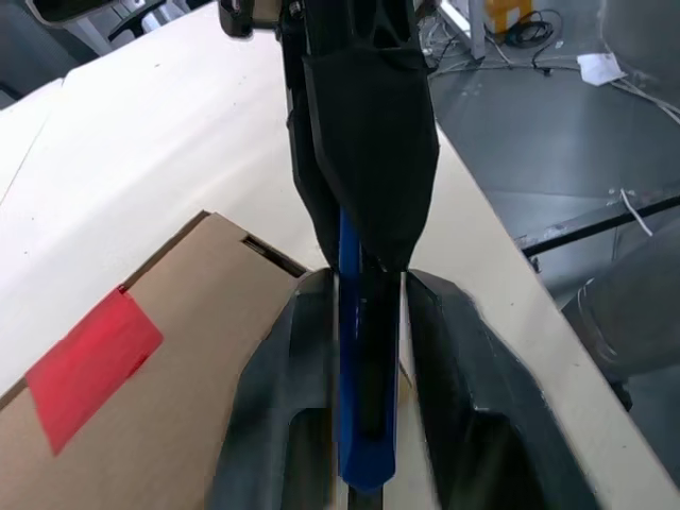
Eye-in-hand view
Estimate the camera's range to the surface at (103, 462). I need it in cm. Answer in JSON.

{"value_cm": 11.7}

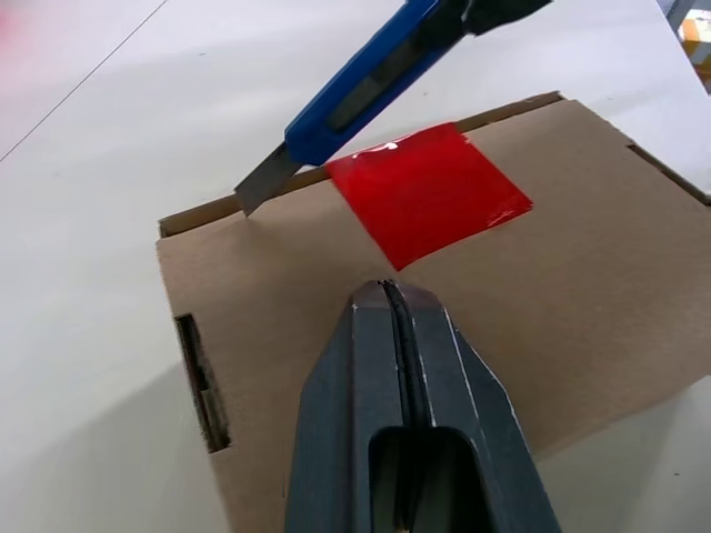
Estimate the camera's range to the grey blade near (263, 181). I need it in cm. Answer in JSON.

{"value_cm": 12.9}

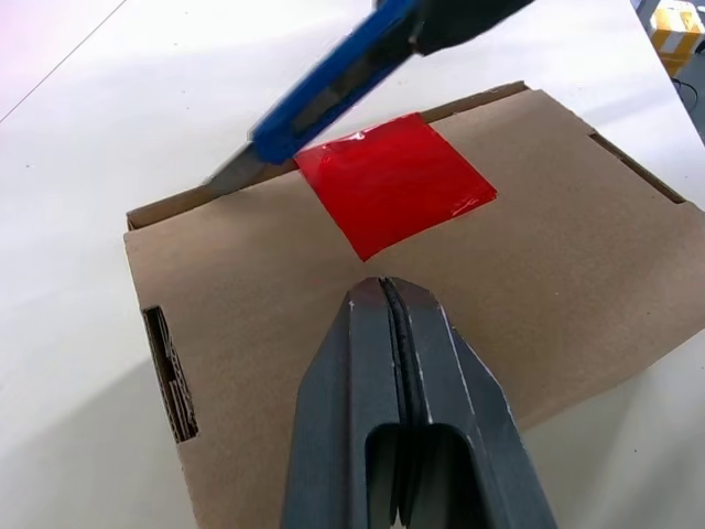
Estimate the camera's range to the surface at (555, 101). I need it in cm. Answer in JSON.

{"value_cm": 15.4}

